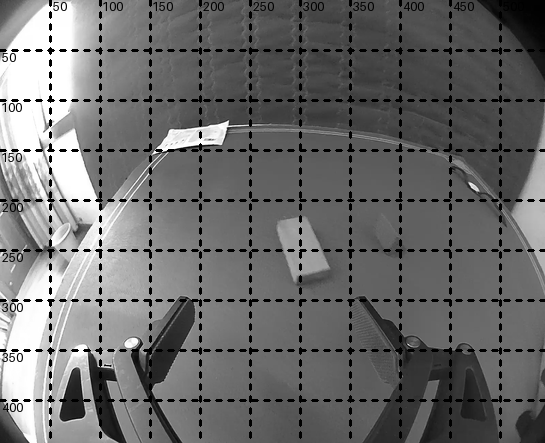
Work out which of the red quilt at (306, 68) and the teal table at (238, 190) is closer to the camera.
The teal table

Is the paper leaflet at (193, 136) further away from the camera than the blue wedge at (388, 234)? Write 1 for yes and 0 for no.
1

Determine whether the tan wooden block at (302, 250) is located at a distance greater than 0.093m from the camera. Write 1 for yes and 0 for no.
1

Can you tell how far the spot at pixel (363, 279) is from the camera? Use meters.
About 0.162m

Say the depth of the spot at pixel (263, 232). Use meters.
About 0.200m

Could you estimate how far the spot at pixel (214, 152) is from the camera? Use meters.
About 0.320m

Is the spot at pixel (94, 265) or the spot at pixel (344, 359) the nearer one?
The spot at pixel (344, 359)

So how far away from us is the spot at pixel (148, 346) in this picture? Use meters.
About 0.063m

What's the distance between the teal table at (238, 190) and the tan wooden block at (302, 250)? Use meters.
About 0.123m

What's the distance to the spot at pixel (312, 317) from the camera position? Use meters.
About 0.143m

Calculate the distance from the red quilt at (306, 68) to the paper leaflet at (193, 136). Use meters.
About 0.273m

